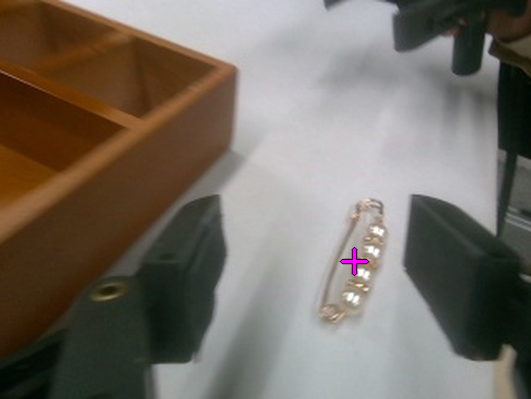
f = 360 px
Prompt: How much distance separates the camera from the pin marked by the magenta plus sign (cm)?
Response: approx. 17.4 cm

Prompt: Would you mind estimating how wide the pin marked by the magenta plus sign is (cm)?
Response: approx. 2.0 cm

